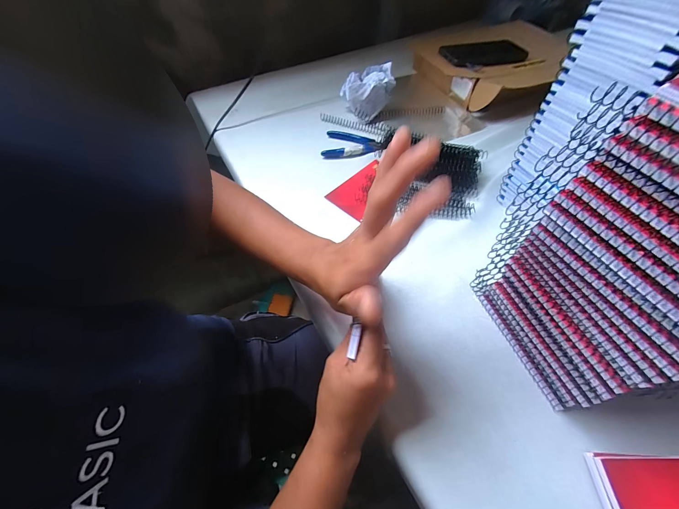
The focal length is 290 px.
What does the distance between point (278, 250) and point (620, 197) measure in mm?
260

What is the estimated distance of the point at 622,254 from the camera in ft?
0.612

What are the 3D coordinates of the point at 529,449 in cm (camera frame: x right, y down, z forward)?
(17.6, 18.0, 26.6)

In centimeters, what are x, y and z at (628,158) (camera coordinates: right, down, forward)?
(17.1, -5.7, 17.1)

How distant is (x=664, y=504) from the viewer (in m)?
0.226

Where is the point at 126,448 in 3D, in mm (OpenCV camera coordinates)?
(-139, 126, 188)

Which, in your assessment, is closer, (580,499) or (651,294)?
(651,294)

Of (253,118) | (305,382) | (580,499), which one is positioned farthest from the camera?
(253,118)

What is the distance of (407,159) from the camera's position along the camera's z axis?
0.166 metres

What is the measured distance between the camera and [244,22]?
73.3cm

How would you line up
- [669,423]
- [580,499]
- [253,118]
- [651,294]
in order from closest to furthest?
1. [651,294]
2. [580,499]
3. [669,423]
4. [253,118]

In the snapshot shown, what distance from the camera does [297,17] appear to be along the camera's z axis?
74.8cm

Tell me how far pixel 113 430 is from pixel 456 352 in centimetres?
30.4

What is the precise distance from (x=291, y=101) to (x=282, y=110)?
3.9 cm

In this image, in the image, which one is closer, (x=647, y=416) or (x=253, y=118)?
(x=647, y=416)

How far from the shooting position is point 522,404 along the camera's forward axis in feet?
0.943

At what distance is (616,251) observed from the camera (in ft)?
0.622

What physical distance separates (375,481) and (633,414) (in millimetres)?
863

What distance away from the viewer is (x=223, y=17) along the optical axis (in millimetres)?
691

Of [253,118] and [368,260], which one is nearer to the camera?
[368,260]

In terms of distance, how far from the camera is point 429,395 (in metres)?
0.291

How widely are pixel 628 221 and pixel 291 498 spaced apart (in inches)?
12.45

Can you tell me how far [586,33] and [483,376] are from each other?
35.6 cm
